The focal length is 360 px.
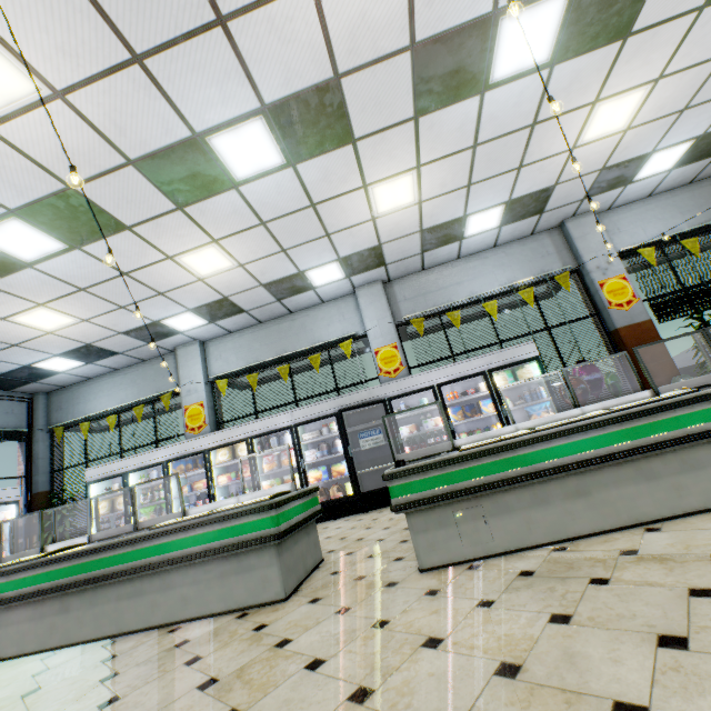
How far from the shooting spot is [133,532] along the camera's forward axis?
151 inches

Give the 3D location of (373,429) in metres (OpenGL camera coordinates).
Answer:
(0.36, -1.46, -7.04)

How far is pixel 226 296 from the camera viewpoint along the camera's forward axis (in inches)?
307

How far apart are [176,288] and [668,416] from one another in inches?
298

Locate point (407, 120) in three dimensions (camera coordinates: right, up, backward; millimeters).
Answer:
(690, 3137, -4746)

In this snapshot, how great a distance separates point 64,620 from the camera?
329 centimetres

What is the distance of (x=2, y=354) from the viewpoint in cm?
782

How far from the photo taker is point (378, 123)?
4.69m

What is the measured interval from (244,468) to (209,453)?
825mm

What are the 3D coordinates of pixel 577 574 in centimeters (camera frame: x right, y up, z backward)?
(130, -129, -209)

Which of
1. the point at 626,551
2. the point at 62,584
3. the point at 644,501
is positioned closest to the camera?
the point at 626,551

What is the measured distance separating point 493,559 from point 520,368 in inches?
196

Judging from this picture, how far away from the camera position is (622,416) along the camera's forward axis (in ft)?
8.79

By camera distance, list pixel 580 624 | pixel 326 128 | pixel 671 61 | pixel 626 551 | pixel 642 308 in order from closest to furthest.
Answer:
pixel 580 624
pixel 626 551
pixel 326 128
pixel 671 61
pixel 642 308

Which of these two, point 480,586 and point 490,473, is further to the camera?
point 490,473

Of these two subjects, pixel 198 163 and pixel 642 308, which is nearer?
pixel 198 163

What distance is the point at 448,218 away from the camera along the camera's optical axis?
23.2 ft

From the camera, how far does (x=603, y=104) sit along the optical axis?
17.5ft

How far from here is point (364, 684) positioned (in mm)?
1579

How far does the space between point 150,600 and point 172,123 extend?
16.1ft

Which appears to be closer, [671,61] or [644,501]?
[644,501]

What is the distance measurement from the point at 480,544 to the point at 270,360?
7322 mm

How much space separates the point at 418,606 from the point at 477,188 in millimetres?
6479
